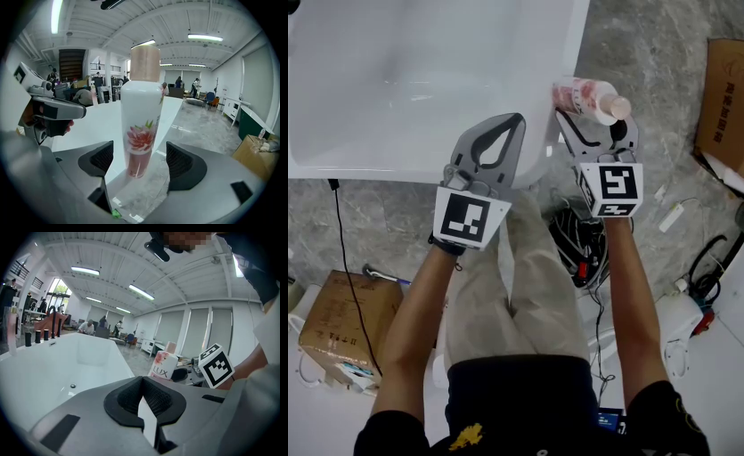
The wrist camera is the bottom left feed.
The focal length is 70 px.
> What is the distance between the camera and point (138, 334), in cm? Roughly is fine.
517 cm
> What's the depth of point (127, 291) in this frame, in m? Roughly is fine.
2.77 m
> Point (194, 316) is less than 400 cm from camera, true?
yes
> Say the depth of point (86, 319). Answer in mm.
4428 mm
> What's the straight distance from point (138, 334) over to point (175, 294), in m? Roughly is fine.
3.61 m
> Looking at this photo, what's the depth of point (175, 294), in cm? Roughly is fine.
221 cm
